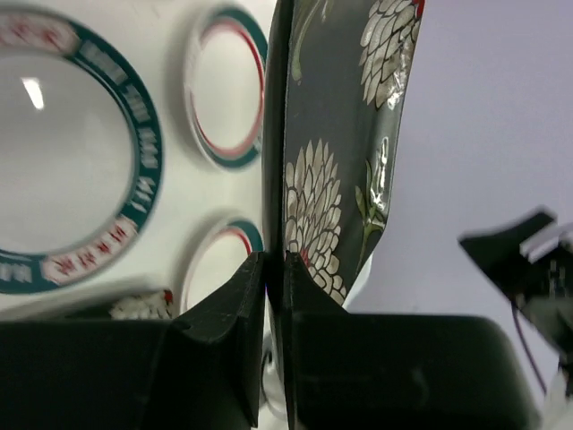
Estimate how far from the lens the spot at pixel [112, 116] is. Report lengths in centimetres. -> Around 30.5 cm.
Estimate how far from the lens the spot at pixel [178, 163] is. Report lengths in centimetres. -> Around 39.2 cm.
Estimate how far from the lens the spot at pixel [91, 301] is. Report lengths in centimetres. -> Around 31.5 cm.
